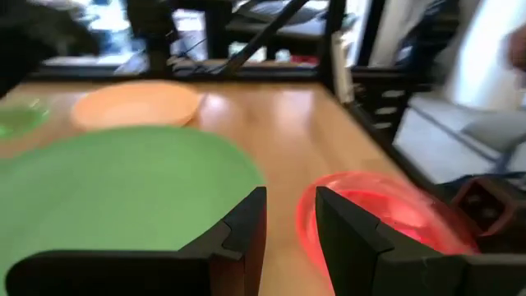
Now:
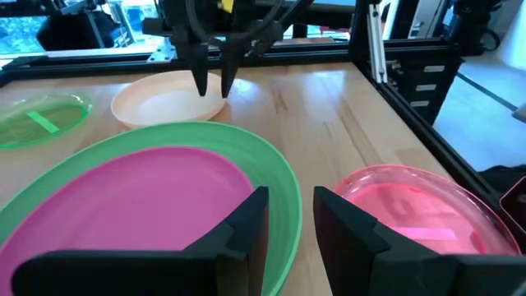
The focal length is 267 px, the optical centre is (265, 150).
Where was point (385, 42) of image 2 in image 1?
[347, 68]
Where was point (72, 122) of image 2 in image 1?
[25, 126]
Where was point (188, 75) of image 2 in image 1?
[159, 85]
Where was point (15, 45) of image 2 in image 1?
out of view
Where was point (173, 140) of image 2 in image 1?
[139, 142]
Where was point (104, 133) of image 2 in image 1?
[62, 138]
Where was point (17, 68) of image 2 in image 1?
out of view
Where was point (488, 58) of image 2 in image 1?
[436, 95]
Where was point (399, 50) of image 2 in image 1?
[360, 75]
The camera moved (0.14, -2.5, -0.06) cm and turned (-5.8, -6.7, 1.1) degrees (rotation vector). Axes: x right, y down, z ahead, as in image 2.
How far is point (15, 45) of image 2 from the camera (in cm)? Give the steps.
Same point in image 1: out of view, so can't triangulate
Estimated depth ≈ 247.7 cm
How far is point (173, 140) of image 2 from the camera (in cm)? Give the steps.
Same point in image 1: (139, 142)
Lens distortion: small
Corrected for the turn = (139, 142) rotated by (5.8, 6.7, -1.1) degrees = (174, 118)
Parallax in y = 118 - 140 = -22 px
Pixels from centre = 118 - 150 = -32 px
Depth = (focal length * move down - pixels from centre * move ahead) / parallax = (267 * (-2.5) - (-32) * (-0.06)) / (-22) = (-667.5 - 1.92) / (-22) = -669.42 / (-22) = 30.4 cm
